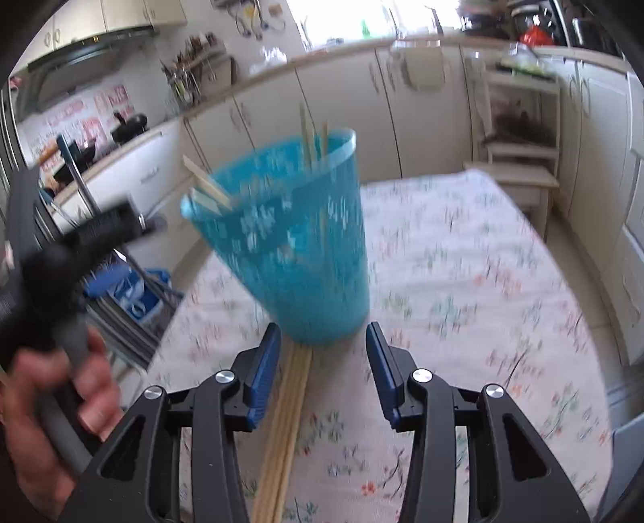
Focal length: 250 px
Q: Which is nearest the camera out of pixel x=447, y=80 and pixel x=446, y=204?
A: pixel x=446, y=204
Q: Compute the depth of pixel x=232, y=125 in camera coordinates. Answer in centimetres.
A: 112.2
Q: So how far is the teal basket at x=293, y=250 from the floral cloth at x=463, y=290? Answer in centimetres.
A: 17.8
